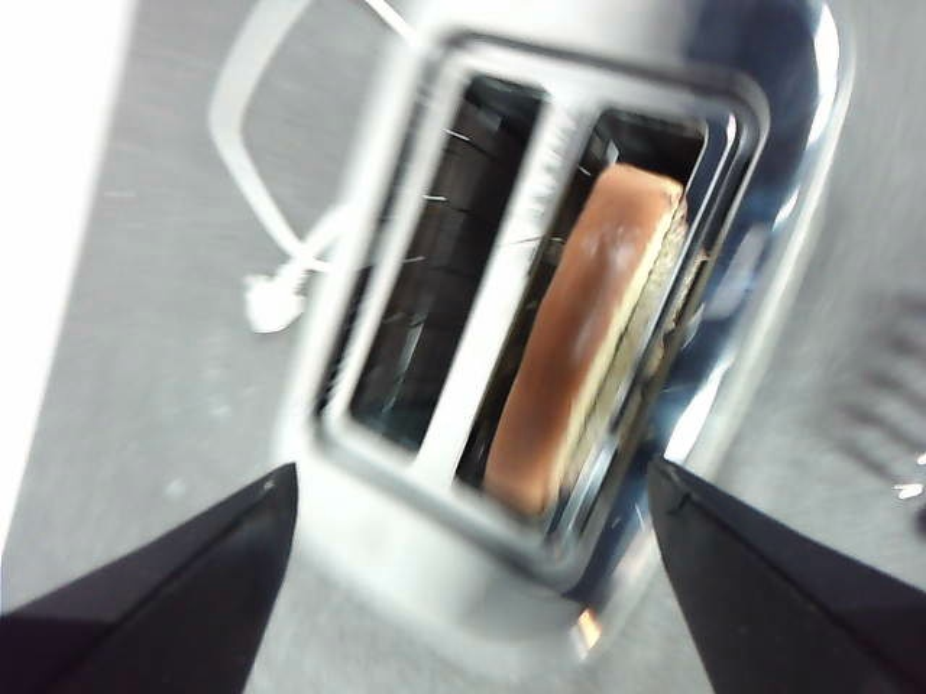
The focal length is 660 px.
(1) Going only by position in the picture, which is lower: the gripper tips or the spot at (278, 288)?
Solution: The gripper tips are lower in the picture.
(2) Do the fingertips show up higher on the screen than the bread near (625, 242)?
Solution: No.
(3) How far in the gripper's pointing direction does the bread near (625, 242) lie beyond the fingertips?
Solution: 0.065 meters ahead.
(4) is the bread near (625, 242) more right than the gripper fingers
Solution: yes
